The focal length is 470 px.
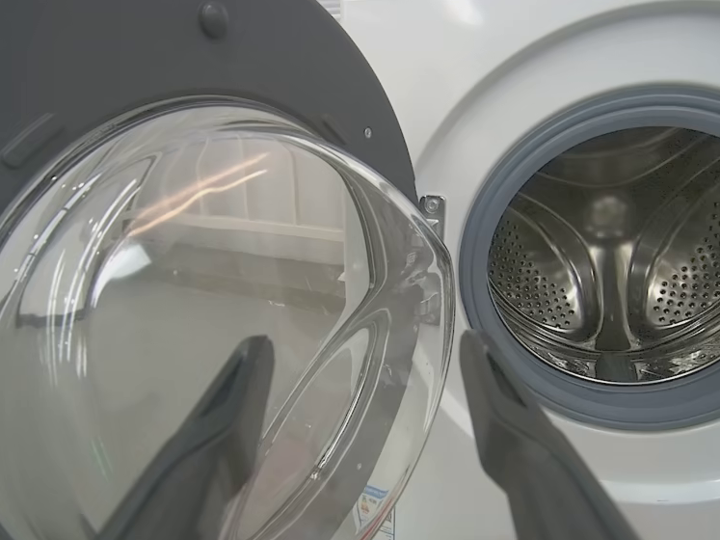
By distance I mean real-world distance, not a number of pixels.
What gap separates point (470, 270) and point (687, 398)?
10.47 inches

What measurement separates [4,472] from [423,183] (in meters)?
0.427

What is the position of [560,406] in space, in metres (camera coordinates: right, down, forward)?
(0.232, 0.157, 0.513)

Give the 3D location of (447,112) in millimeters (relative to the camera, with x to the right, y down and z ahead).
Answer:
(89, -154, 466)

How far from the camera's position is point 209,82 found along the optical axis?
0.838ft

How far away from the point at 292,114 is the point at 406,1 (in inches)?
9.22

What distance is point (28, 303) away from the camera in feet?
0.636

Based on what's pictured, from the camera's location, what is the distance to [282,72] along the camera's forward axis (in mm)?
299

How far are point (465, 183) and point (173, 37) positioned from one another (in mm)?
330

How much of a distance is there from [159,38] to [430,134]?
0.300 m

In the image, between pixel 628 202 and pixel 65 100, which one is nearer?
pixel 65 100

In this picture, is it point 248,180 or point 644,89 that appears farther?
point 644,89

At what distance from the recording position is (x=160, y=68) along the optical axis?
0.233m

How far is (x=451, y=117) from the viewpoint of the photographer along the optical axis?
47.2cm

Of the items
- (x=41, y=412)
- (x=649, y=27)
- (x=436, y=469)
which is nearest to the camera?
(x=41, y=412)

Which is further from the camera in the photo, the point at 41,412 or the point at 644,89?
the point at 644,89

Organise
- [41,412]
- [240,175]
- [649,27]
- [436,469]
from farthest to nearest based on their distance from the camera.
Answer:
[436,469] → [649,27] → [240,175] → [41,412]

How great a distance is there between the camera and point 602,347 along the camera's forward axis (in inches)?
32.46

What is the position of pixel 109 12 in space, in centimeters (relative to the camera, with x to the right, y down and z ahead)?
(-10.8, -11.2, 21.1)

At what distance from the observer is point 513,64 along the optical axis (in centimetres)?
44.1

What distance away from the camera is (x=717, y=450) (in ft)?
1.506

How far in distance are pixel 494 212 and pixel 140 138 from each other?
358 millimetres

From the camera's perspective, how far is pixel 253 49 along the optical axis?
277mm
